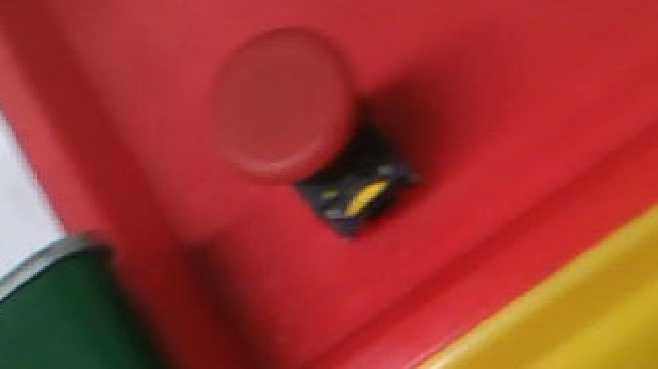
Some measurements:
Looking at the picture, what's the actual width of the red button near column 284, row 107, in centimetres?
That'd be about 3.6 cm.
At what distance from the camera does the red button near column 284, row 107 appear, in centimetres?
The red button near column 284, row 107 sits about 23.0 cm away.
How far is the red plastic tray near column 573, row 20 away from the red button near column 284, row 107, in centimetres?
~11.2 cm
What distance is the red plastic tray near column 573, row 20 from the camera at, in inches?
Looks like 11.5 in.
